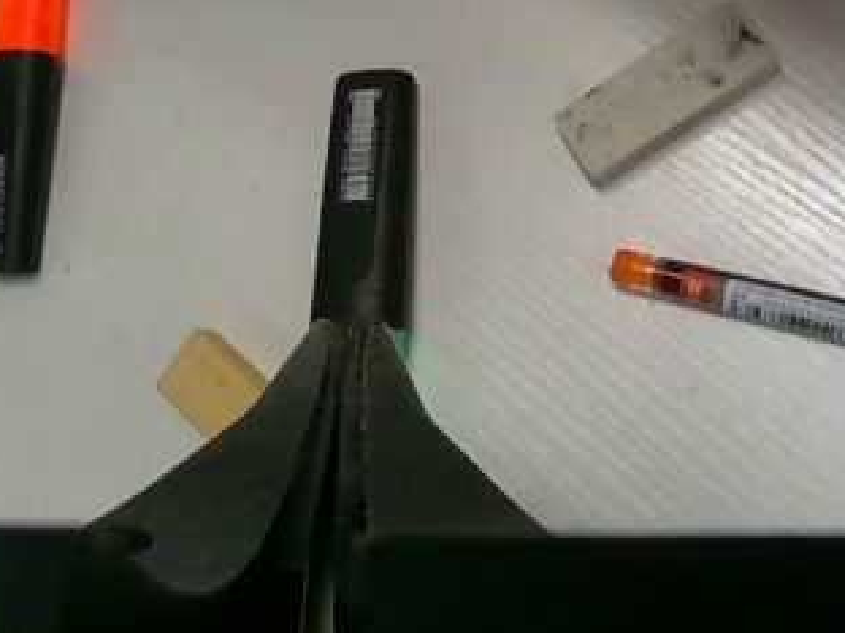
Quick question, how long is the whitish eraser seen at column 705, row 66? 5.4cm
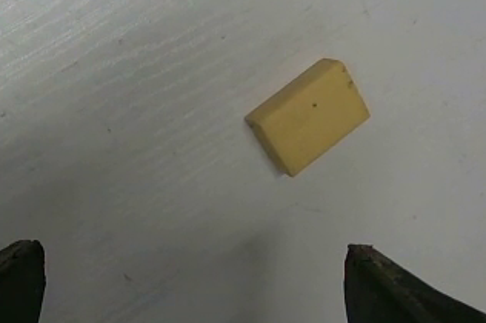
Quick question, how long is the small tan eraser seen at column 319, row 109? 3.4cm
